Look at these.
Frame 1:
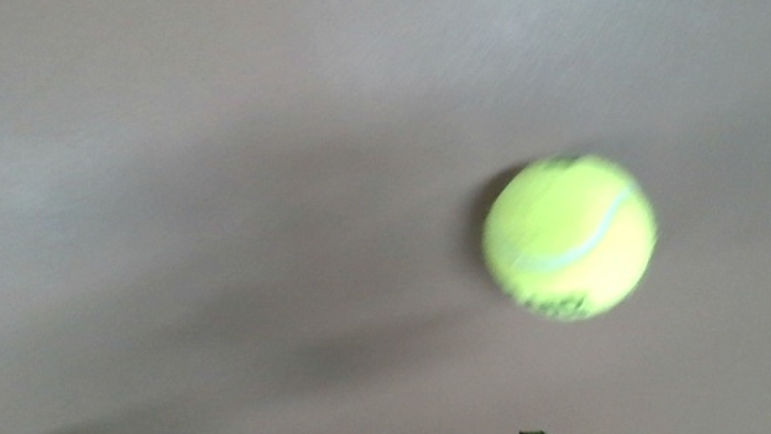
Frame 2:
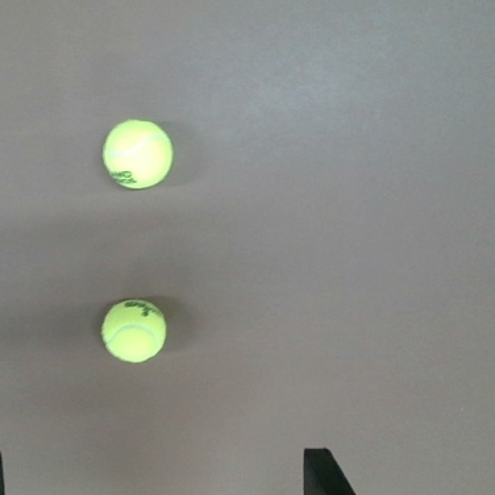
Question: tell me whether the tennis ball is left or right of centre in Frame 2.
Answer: Left

